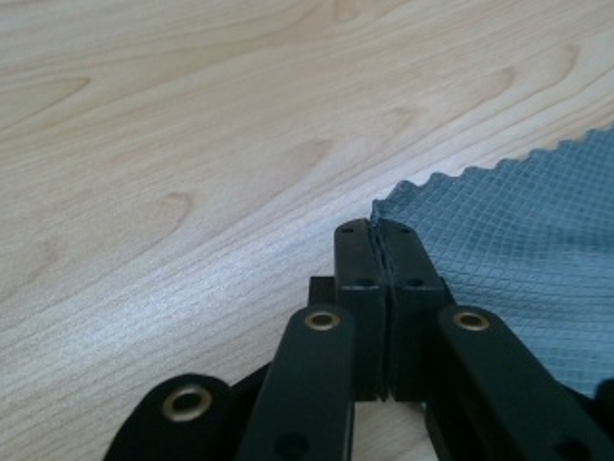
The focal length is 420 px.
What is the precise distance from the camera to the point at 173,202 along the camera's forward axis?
0.14 m

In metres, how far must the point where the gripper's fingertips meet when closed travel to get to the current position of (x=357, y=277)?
0.03

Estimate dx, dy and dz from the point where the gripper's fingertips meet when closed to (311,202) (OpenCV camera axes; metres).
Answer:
(-0.014, -0.017, 0.026)

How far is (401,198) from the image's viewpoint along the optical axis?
0.13 meters

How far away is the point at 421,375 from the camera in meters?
0.08

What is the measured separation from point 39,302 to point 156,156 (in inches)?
2.25

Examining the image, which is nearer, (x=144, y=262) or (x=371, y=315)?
(x=371, y=315)

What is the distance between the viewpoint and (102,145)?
147 mm

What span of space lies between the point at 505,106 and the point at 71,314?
0.539 ft

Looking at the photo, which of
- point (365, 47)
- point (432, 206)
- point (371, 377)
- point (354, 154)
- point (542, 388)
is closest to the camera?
point (542, 388)

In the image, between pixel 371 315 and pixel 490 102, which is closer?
pixel 371 315

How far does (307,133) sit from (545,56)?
0.11 meters

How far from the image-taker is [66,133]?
14.9cm

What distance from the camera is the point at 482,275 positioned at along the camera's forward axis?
0.11m

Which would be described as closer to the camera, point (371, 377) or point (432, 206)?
point (371, 377)

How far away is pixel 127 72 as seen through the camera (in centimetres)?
16.1

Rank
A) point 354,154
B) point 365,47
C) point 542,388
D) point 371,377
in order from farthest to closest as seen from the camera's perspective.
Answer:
point 365,47
point 354,154
point 371,377
point 542,388

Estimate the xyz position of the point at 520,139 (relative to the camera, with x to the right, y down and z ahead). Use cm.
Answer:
(8.0, -3.4, 15.0)

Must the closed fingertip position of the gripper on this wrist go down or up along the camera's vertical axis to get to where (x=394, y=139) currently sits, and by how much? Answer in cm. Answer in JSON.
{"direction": "up", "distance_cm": 4.1}

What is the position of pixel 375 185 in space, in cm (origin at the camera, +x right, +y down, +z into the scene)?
(2.3, -1.5, 14.1)

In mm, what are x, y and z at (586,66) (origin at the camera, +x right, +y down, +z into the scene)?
(116, -68, 165)

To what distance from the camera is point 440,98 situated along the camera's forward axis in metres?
0.16

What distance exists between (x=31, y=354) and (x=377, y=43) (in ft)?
0.53

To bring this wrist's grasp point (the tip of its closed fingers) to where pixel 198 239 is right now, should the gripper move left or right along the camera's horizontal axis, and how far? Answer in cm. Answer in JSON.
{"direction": "left", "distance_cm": 5.0}

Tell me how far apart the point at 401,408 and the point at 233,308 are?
5.5 cm

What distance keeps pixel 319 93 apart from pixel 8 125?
4.33 inches

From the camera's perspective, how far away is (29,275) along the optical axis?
0.420ft
